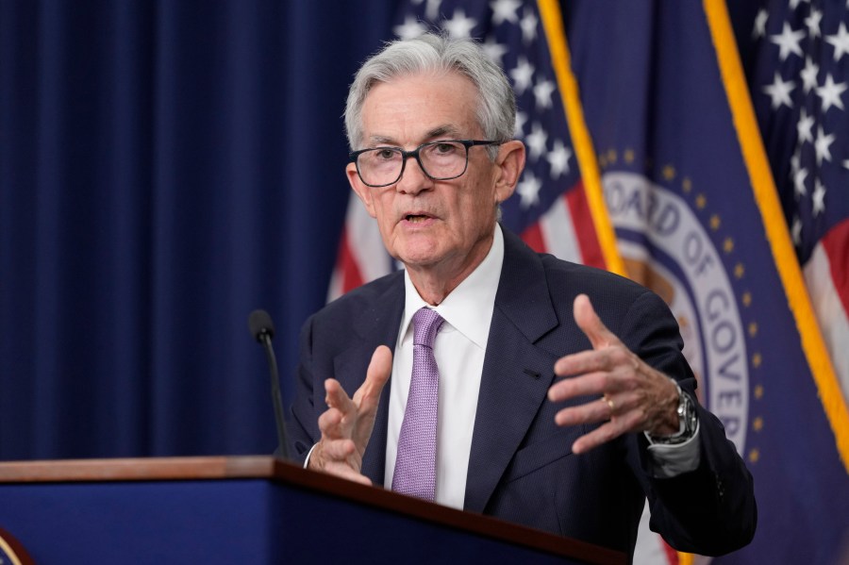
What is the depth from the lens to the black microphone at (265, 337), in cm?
329.9
